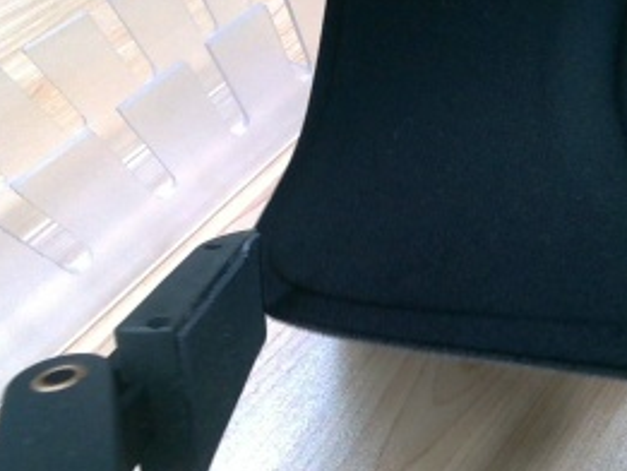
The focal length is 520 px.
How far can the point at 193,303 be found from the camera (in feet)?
0.301

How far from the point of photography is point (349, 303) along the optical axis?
14.2 cm

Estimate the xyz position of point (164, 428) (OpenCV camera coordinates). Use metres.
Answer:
(-0.023, 0.030, 0.086)

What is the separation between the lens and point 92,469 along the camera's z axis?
63mm

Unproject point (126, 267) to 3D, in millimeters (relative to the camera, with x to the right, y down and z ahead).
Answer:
(-86, 15, 259)

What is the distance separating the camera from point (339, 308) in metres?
0.143

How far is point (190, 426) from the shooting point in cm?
8.6

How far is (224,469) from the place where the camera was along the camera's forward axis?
0.190 m

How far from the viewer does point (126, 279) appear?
0.837 ft

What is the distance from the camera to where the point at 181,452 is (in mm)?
88

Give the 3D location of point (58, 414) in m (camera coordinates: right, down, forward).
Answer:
(-0.033, 0.023, 0.073)

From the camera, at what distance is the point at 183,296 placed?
94mm
